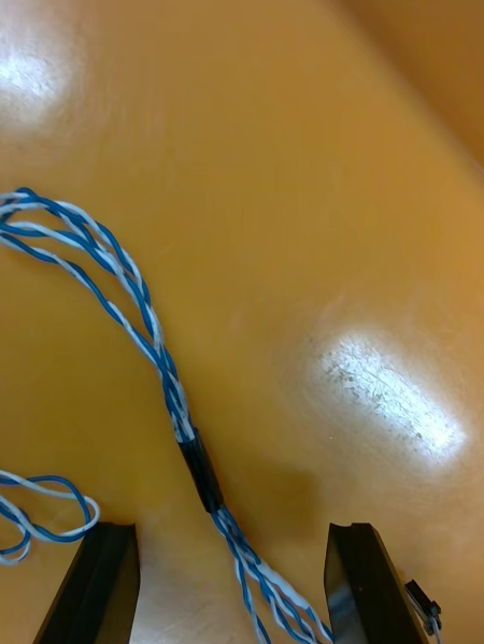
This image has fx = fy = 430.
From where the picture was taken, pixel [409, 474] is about 11.6 centimeters away.
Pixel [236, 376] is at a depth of 10.2 centimeters.
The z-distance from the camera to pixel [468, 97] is 9.5 centimeters.
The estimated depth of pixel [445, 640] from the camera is 12.8 centimeters.
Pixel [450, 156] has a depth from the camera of 10.4 centimeters.
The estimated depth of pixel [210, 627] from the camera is 11.1 centimeters.
